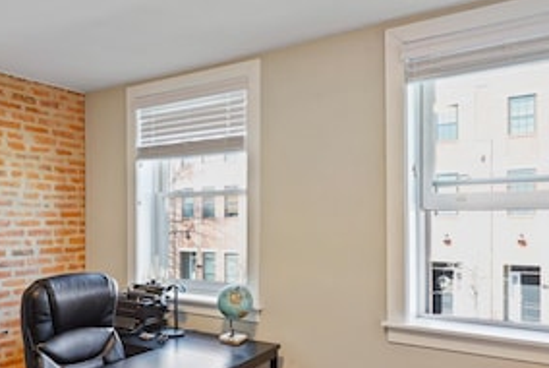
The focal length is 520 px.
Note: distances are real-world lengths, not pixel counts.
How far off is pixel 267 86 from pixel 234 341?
1.51 metres

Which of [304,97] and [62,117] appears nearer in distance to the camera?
[304,97]

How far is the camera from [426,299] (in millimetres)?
2866

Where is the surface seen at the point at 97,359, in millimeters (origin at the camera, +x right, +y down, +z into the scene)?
(-872, 864, 2359)

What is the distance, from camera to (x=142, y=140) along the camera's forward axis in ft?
12.0

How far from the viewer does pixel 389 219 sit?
2.81 metres

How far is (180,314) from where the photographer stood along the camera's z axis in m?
3.32

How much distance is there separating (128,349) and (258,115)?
1601 millimetres

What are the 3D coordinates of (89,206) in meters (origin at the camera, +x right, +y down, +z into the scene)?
(-1.46, 0.17, 3.84)

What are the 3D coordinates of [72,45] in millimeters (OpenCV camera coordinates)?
(-1177, -798, 2876)

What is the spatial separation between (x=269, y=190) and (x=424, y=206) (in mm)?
832

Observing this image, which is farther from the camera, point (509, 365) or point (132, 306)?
point (132, 306)

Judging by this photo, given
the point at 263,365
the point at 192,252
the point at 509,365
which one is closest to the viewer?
the point at 509,365

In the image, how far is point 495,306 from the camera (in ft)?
9.00

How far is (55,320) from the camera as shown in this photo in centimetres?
220

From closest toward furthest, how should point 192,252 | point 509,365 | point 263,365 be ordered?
1. point 509,365
2. point 263,365
3. point 192,252

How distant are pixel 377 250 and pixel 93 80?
2243 millimetres

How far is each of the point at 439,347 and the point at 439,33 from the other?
1505mm

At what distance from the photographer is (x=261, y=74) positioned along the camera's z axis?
3.22 metres

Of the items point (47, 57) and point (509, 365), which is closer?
point (509, 365)

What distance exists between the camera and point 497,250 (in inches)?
108

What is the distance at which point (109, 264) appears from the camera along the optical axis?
12.1 ft

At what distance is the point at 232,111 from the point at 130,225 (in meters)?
1.10
